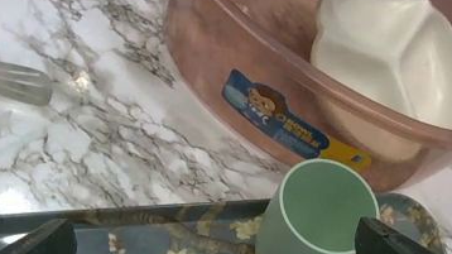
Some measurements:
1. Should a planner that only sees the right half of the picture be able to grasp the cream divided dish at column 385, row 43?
yes
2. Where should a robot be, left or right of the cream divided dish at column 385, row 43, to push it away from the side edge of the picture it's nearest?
right
